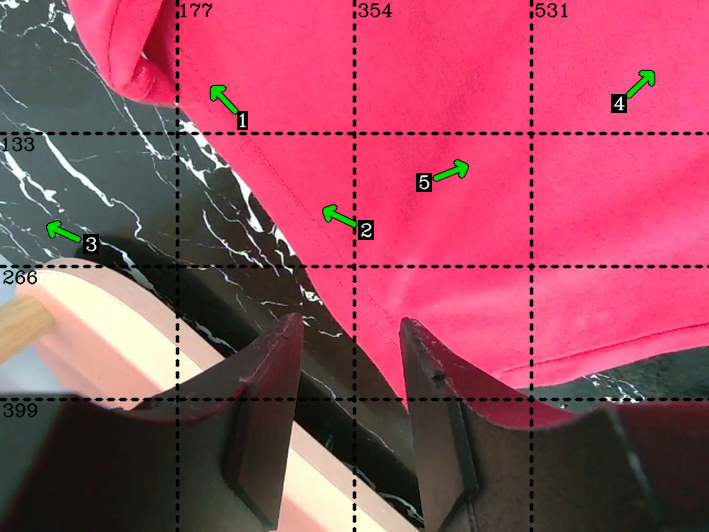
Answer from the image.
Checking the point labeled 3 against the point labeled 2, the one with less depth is the point labeled 2.
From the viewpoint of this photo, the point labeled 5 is 5.8 in away.
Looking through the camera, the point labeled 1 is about 6.6 in away.
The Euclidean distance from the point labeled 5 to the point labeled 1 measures 4.0 in.
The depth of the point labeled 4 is 4.5 in.
